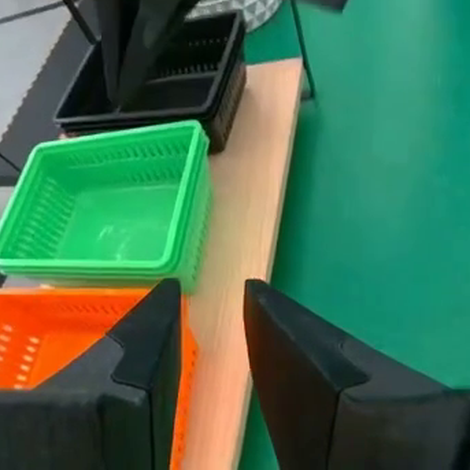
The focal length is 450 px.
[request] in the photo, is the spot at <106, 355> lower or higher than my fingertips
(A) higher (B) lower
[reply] (B)
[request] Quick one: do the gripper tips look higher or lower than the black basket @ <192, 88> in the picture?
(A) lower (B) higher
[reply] (A)
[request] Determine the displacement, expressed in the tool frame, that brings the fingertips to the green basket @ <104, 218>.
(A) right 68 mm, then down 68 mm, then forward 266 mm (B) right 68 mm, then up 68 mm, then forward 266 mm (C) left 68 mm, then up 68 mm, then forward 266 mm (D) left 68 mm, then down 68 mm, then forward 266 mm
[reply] (D)
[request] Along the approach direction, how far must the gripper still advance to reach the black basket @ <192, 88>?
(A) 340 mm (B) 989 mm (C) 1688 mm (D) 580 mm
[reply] (A)
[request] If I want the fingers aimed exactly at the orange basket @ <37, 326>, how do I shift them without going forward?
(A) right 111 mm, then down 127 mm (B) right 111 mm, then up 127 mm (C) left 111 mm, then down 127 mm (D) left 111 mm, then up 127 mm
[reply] (C)
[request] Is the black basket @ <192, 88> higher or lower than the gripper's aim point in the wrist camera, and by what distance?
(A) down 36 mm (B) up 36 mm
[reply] (B)
